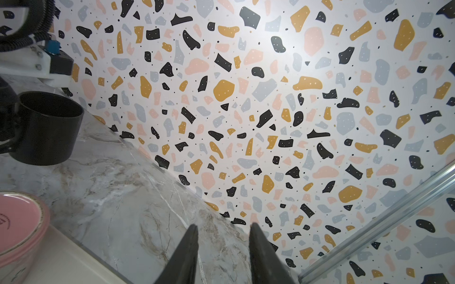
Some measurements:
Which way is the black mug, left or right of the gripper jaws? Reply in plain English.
The black mug? left.
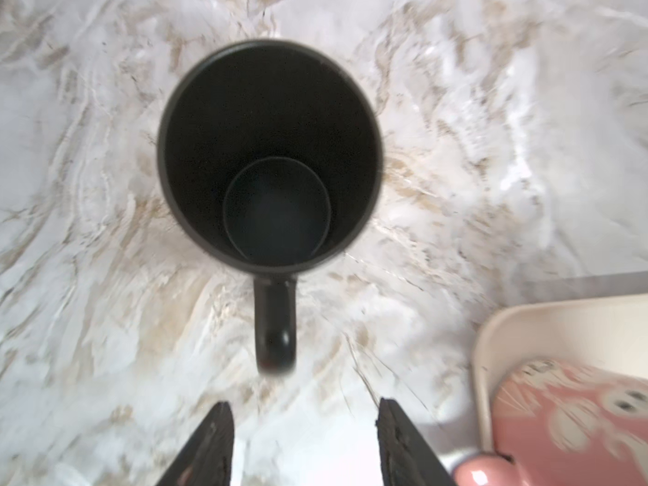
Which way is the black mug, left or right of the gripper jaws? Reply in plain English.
The black mug? left.
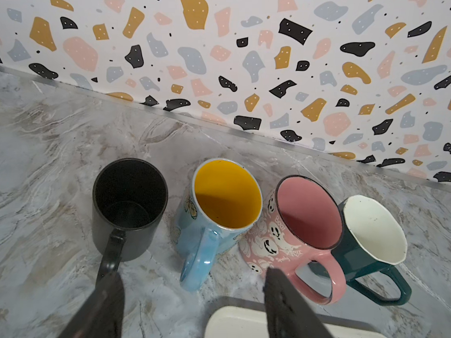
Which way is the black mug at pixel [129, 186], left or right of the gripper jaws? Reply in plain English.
The black mug at pixel [129, 186]? left.
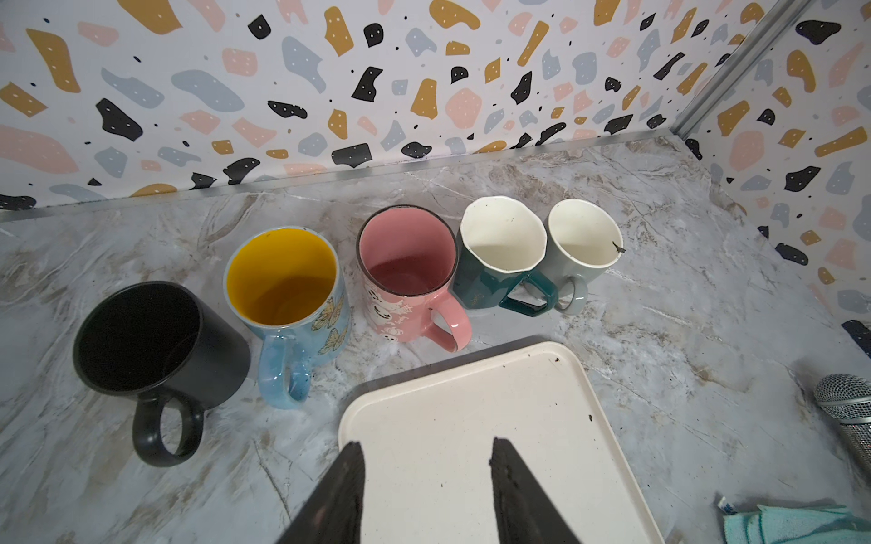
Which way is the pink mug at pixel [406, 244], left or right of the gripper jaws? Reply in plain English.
The pink mug at pixel [406, 244]? left.
